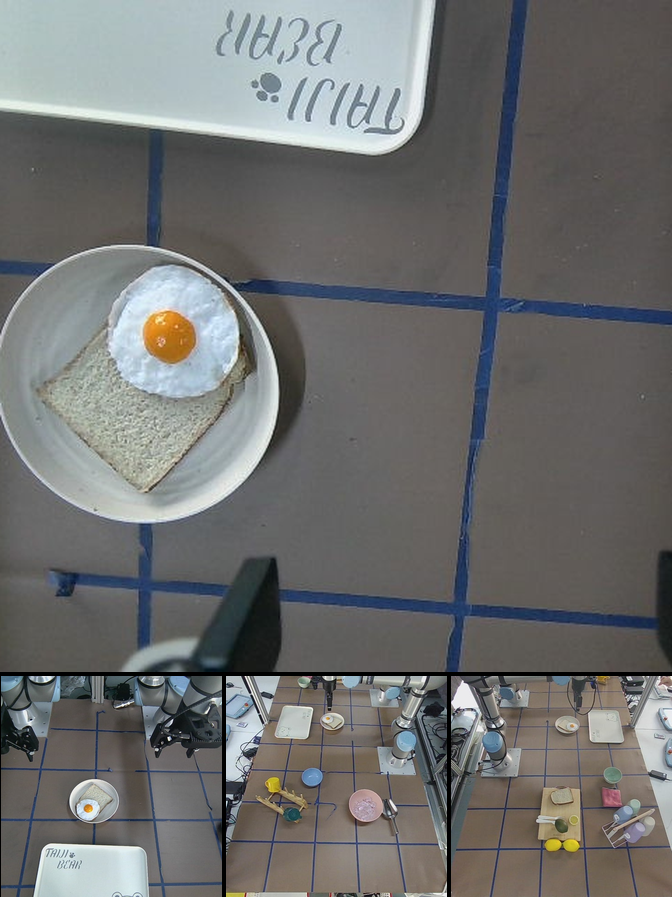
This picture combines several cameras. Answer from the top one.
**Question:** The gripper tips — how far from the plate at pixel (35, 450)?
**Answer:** 42.4 cm.

